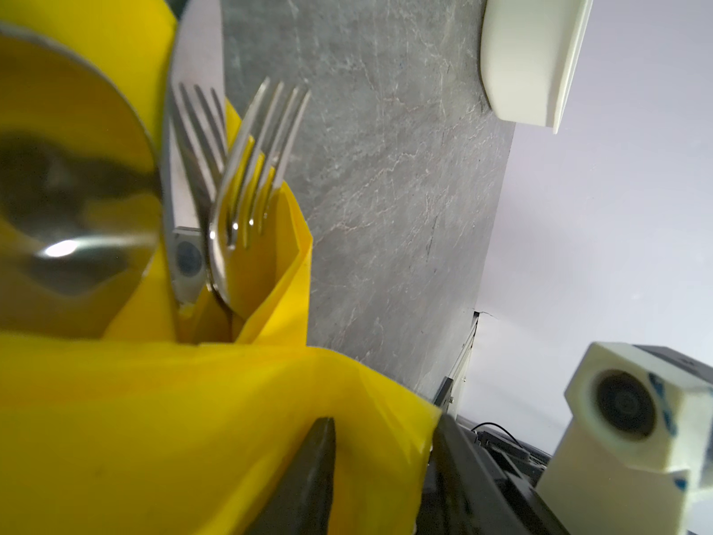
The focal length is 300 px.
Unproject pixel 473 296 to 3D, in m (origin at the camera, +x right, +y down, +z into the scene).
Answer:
(0.206, 0.046, 0.511)

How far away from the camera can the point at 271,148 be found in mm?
89

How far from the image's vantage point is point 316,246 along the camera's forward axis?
118mm

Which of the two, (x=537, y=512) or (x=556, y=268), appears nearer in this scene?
(x=537, y=512)

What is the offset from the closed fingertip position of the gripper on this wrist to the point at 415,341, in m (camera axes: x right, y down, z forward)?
(0.048, 0.012, 0.173)

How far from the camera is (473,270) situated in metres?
0.441

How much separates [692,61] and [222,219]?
2.178ft

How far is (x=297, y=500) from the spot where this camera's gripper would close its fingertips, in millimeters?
36

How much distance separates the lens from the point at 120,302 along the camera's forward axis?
0.211ft

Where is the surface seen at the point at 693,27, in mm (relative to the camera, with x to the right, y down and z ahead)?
(478, -318, 385)

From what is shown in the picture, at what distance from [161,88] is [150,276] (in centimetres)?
3.6

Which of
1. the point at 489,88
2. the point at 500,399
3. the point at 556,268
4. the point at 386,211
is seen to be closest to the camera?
the point at 386,211

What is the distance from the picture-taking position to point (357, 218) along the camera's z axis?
0.451 ft

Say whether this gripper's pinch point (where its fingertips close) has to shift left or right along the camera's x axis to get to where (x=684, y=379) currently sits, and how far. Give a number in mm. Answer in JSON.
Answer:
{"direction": "right", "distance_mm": 99}

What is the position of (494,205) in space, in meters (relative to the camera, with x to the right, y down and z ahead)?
(0.231, -0.097, 0.482)

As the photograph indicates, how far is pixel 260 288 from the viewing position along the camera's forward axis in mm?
92

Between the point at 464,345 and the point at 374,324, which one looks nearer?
the point at 374,324

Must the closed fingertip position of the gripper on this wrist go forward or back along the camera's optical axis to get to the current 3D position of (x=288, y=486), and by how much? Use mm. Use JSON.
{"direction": "back", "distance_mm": 27}

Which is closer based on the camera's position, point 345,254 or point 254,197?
point 254,197

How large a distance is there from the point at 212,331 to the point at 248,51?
2.64 inches

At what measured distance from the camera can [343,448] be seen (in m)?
0.089

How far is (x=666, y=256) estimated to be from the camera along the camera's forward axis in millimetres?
468

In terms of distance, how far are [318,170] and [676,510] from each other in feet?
0.517

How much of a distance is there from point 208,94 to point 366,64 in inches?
2.71

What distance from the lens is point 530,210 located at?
1.785 ft

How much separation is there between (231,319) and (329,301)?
0.053 metres

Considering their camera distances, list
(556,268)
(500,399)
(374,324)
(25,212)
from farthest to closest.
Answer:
(500,399) > (556,268) > (374,324) > (25,212)
